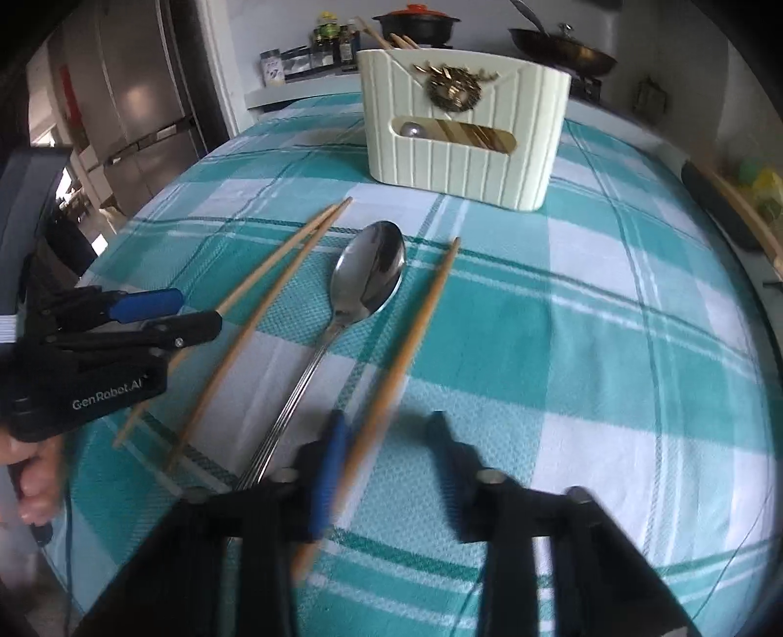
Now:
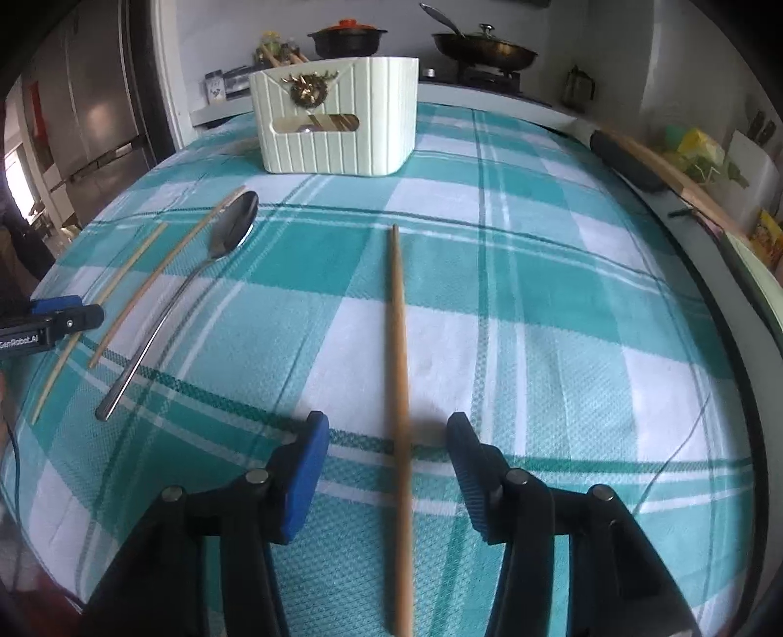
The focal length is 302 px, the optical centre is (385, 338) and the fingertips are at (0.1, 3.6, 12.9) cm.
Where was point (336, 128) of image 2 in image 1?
[473, 141]
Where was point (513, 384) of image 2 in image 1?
[672, 503]
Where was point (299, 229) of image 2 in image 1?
[460, 288]
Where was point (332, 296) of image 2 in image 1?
[532, 411]
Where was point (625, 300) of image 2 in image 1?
[738, 395]
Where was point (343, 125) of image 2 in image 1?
[479, 139]
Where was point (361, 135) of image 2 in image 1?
[516, 159]
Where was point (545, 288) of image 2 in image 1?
[695, 391]
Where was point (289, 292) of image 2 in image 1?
[479, 401]
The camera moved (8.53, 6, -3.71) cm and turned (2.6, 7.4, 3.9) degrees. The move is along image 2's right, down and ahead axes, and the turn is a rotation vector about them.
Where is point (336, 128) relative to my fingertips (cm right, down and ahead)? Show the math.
Match in image 1: (473, 141)
Lens distortion: too large to triangulate
Estimated depth ≈ 23.2 cm
Right of the camera ≈ -4.7 cm
Down from the camera ≈ -19.9 cm
From the fingertips = (right, down, depth) − fingertips = (-4.7, -19.9, 23.2) − (0.1, 3.6, 12.9) = (-4.8, -23.5, 10.3) cm
Between the fingers? no
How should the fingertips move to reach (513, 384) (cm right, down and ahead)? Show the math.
Match in image 1: (672, 503)
Lens distortion: too large to triangulate
Estimated depth ≈ 13.6 cm
Right of the camera ≈ 6.2 cm
Down from the camera ≈ 2.2 cm
From the fingertips = (right, down, depth) − fingertips = (6.2, 2.2, 13.6) − (0.1, 3.6, 12.9) = (6.1, -1.4, 0.7) cm
Between the fingers? no
